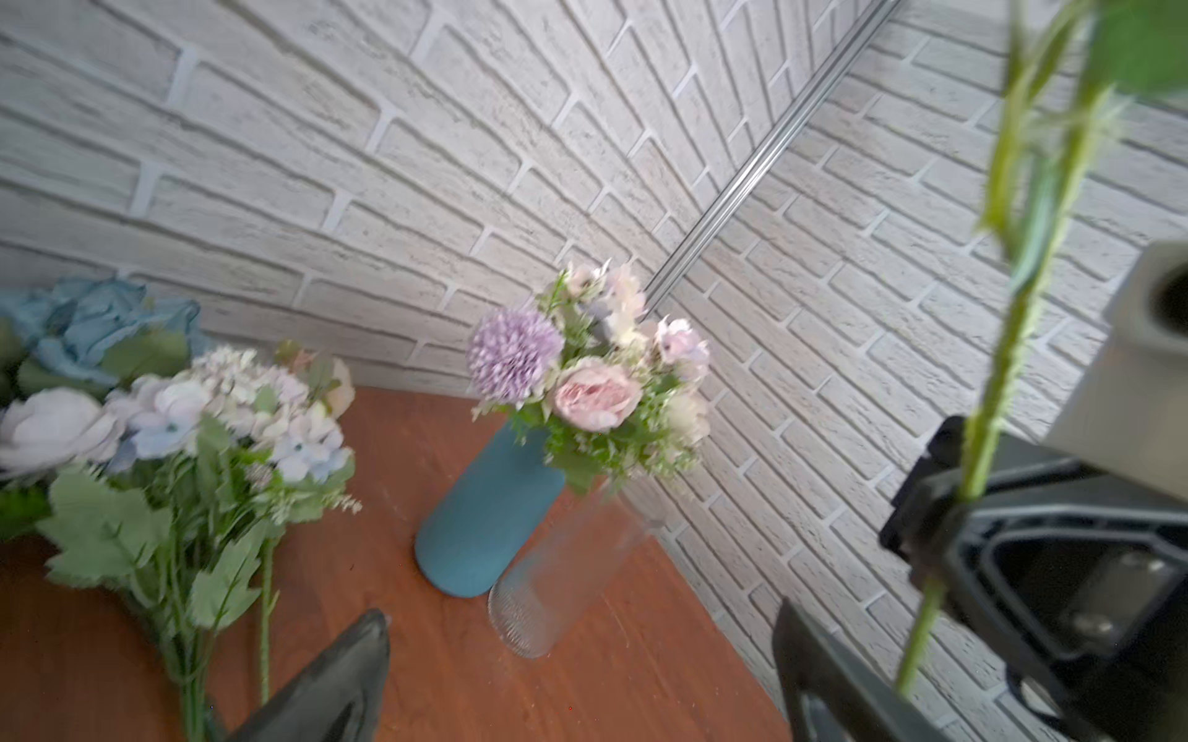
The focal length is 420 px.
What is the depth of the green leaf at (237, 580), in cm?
28.8
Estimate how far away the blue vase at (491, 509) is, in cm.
39.7
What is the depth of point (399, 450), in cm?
52.6
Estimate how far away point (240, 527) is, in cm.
28.6
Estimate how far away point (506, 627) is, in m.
0.423
